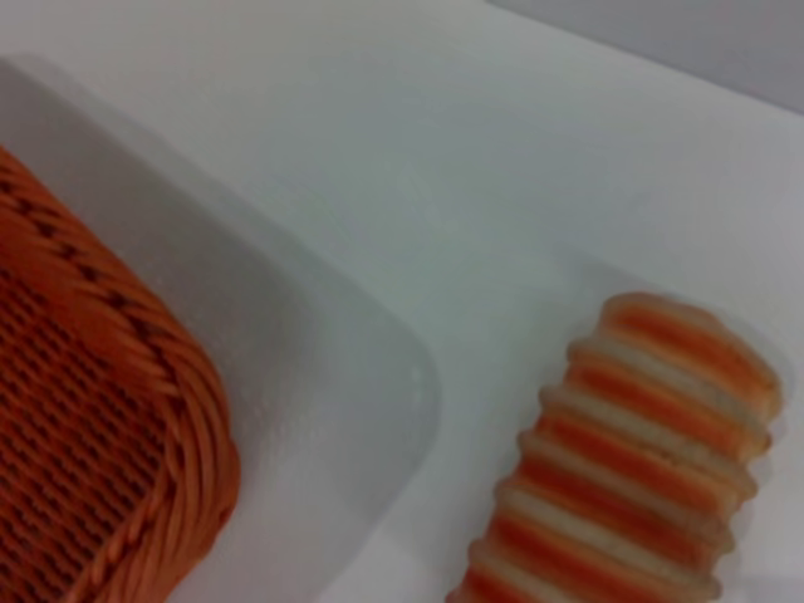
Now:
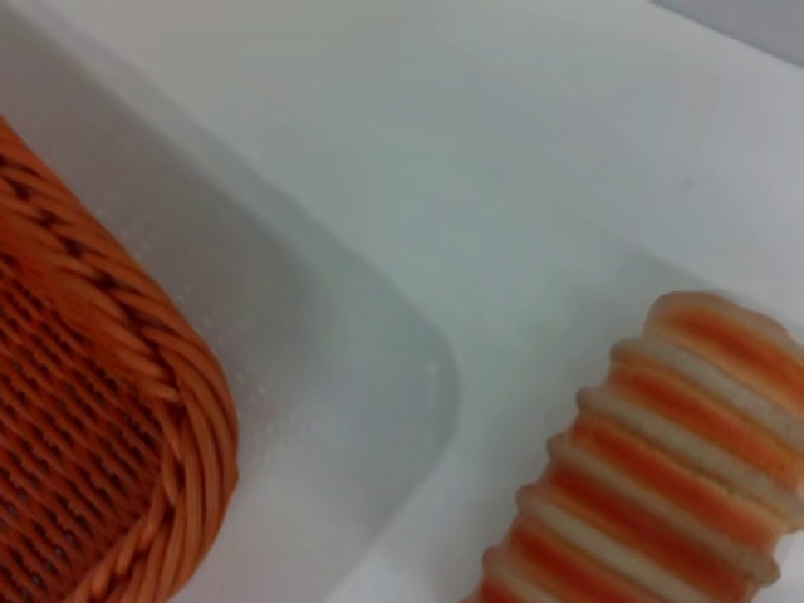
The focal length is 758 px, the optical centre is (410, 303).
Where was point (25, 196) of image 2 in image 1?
[48, 234]
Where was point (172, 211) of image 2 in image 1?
[182, 248]
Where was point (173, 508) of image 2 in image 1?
[175, 483]
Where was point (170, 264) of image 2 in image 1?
[181, 294]
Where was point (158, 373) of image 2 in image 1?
[161, 373]
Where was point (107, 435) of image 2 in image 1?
[127, 448]
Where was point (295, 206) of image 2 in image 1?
[290, 237]
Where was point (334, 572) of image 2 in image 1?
[332, 562]
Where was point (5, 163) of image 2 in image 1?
[30, 207]
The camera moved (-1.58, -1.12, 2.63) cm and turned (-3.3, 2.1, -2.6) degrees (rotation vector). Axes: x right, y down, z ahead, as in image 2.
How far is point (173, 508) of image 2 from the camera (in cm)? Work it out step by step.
In image 1: (175, 483)
Lens distortion: small
With the camera's turn undone = (175, 483) rotated by (3.3, -2.1, 2.6) degrees = (140, 428)
Disparity in y = 428 − 508 = -80 px
Pixels from centre = 428 − 303 = 125 px
Depth = (focal length × move down − pixels from centre × move ahead) / disparity = (758 × (-1.12) − 125 × 2.63) / (-80) = (-848.96 − 328.75) / (-80) = -1177.71 / (-80) = 14.7 cm
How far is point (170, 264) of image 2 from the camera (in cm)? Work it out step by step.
In image 1: (181, 294)
Lens distortion: small
With the camera's turn undone = (181, 294) rotated by (3.3, -2.1, 2.6) degrees = (151, 239)
Disparity in y = 239 − 264 = -25 px
Pixels from centre = 239 − 303 = -64 px
Depth = (focal length × move down − pixels from centre × move ahead) / disparity = (758 × (-1.12) − (-64) × 2.63) / (-25) = (-848.96 − (-168.32)) / (-25) = -680.64 / (-25) = 27.2 cm
